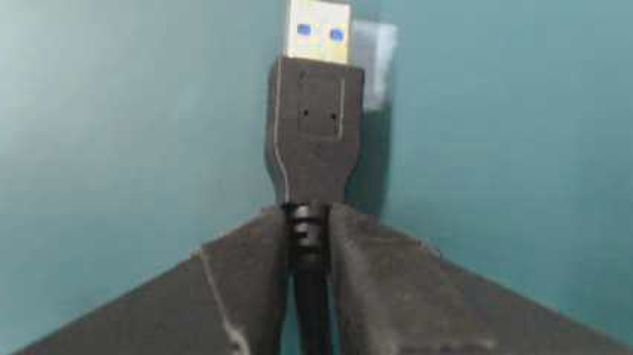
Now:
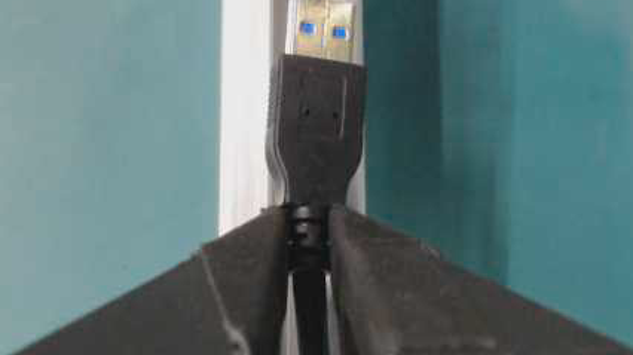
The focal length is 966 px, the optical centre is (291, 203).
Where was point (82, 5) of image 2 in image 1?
out of view
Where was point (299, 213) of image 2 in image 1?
moved
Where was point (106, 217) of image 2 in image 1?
out of view
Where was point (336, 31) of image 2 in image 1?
moved
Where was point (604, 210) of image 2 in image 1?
out of view
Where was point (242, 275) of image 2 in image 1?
on the gripper
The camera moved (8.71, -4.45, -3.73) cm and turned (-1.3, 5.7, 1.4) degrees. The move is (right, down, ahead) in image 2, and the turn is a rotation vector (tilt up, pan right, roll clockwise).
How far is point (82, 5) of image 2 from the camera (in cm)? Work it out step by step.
In image 1: out of view, so can't triangulate
Depth by eye ≈ 22.8 cm
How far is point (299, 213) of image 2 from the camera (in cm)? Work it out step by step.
In image 1: it moved, so can't triangulate
Depth by eye ≈ 16.1 cm
